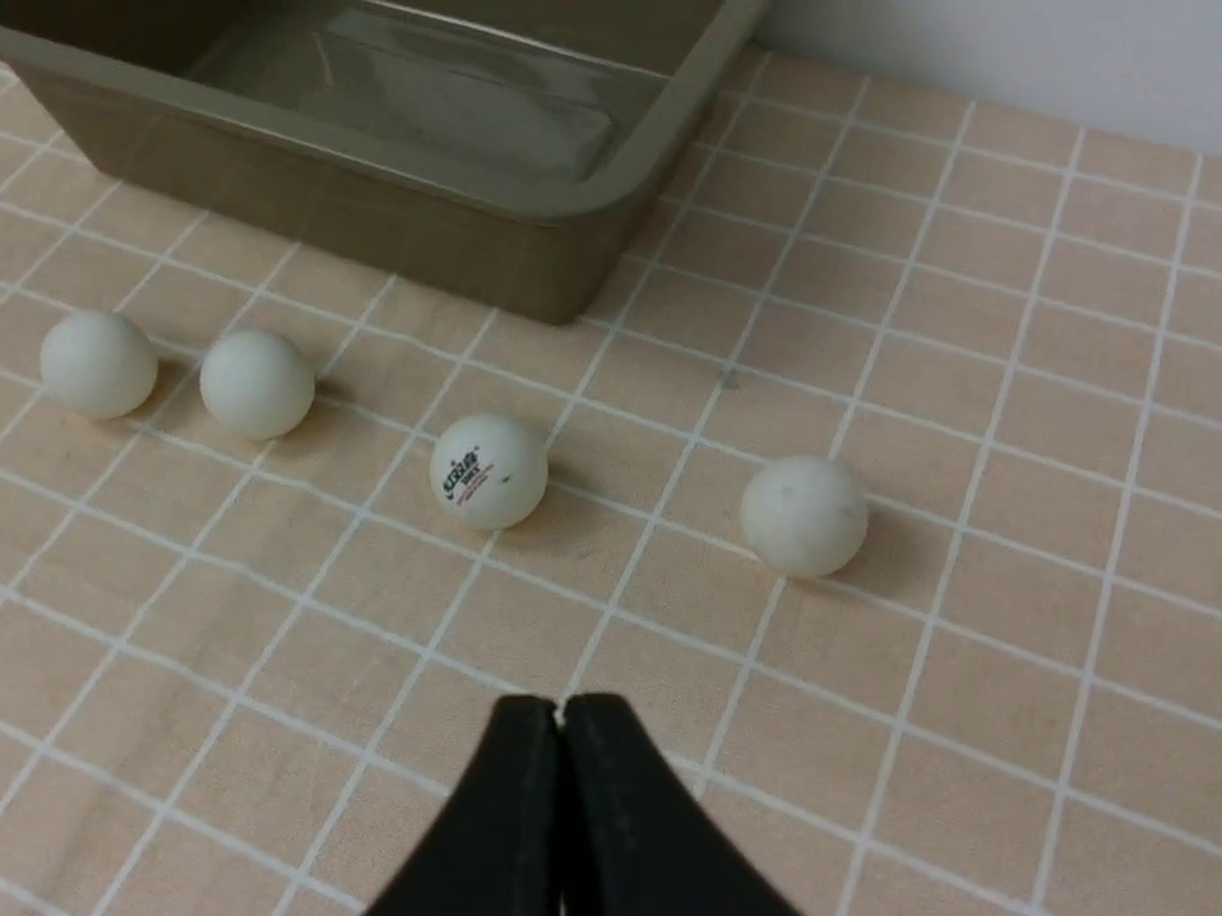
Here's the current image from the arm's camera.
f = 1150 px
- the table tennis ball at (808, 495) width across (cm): 4
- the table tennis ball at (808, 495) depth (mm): 361
